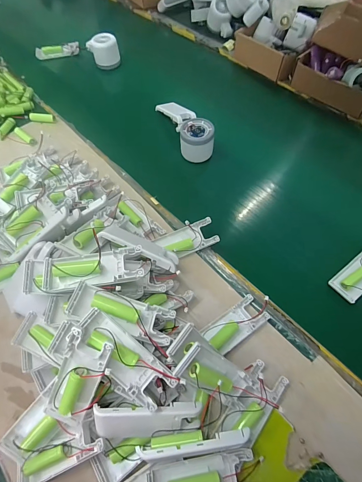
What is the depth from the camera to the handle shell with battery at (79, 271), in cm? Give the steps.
Edge pixels: (23, 279), (150, 264)
Physical size parallel to the image plane: about 14.0 cm
Size in pixels = sqrt((150 - 23)^2 + (279 - 264)^2) = 128 px
Focal length: about 280 px
Distance from the camera = focal length * physical size / size in pixels = 280 * 14.0 / 128 = 30.6 cm
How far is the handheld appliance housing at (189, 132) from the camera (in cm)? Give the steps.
Edge pixels: (170, 102), (205, 162)
Physical size parallel to the image plane: about 12.9 cm
Size in pixels = sqrt((205 - 170)^2 + (162 - 102)^2) = 69 px
Distance from the camera = focal length * physical size / size in pixels = 280 * 12.9 / 69 = 52.3 cm
